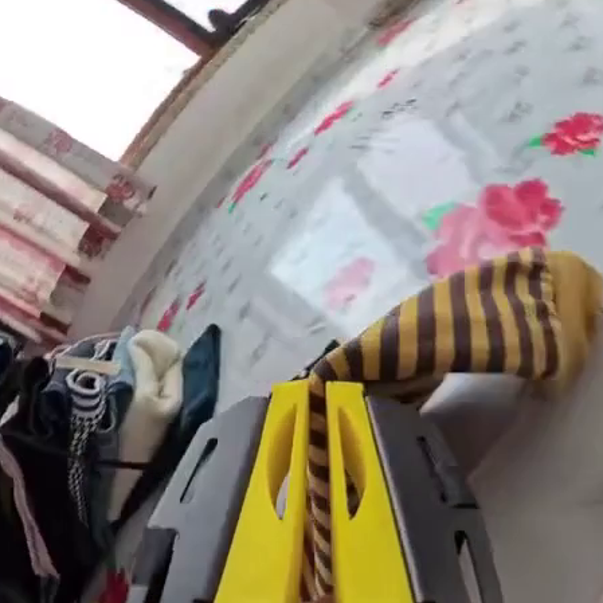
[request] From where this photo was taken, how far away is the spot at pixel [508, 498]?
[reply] 18.5 cm
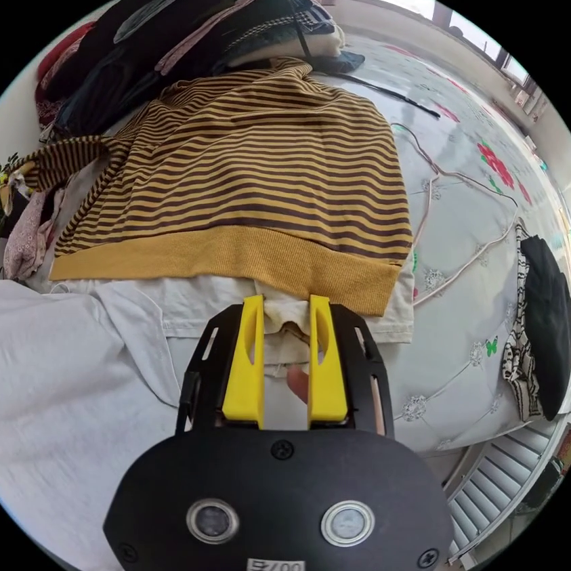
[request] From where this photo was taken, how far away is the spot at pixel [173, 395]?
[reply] 17.7 cm
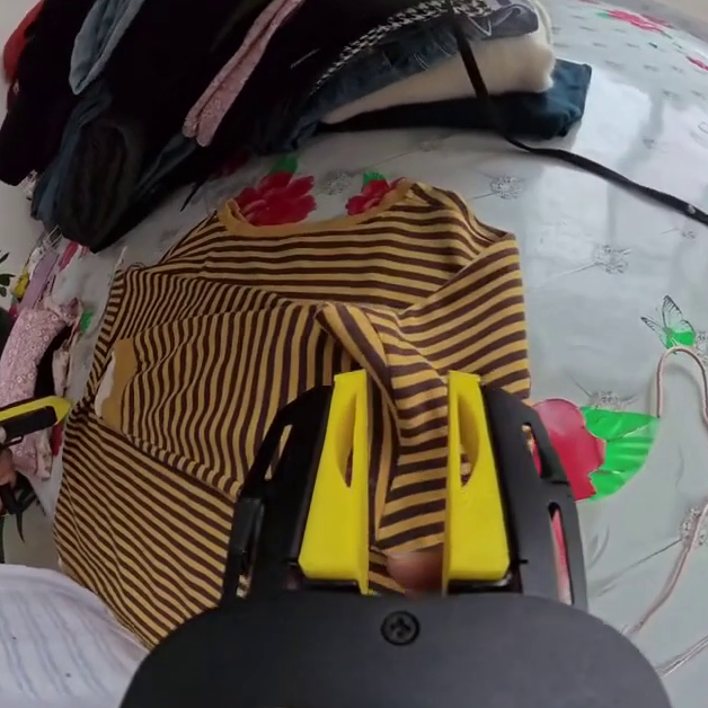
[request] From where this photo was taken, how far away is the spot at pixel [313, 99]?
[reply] 30.6 cm
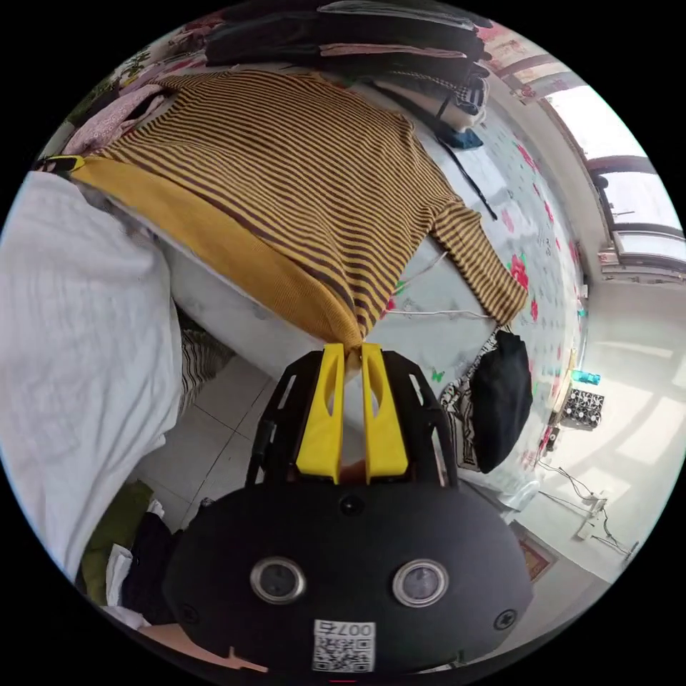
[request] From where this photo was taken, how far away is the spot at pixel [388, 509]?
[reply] 4.2 cm
